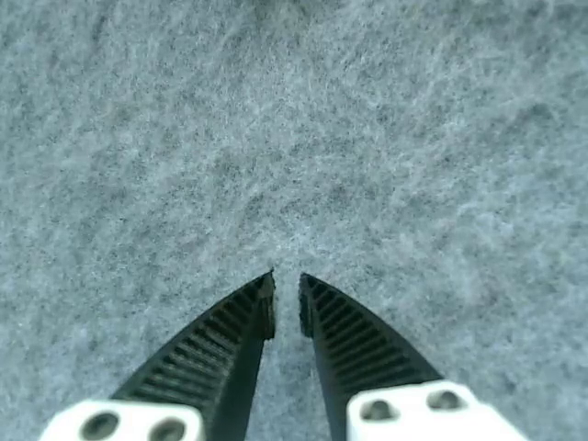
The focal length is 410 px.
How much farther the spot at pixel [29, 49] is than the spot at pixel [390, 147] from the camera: 4.2cm.
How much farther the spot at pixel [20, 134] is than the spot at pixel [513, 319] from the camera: 5.2cm.
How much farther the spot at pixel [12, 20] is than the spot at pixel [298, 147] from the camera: 3.7cm.
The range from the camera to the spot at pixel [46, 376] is 16.2cm.
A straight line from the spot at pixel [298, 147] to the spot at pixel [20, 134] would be 11.9cm long.
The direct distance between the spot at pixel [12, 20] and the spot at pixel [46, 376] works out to 14.8cm.
